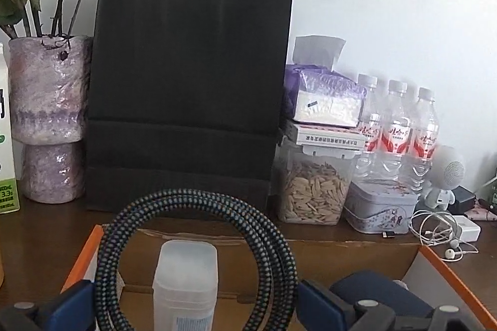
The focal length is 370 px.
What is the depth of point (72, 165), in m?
0.52
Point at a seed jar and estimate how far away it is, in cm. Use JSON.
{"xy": [315, 185], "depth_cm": 50.8}
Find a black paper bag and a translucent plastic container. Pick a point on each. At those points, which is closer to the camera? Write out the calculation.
Black paper bag: pixel (190, 95), depth ≈ 47.3 cm
Translucent plastic container: pixel (185, 285), depth ≈ 24.4 cm
Comparison: 24.4 < 47.3
Closer: translucent plastic container
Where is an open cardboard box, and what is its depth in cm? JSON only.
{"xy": [445, 275], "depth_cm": 29.1}
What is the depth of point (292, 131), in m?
0.46
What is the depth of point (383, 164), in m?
0.57
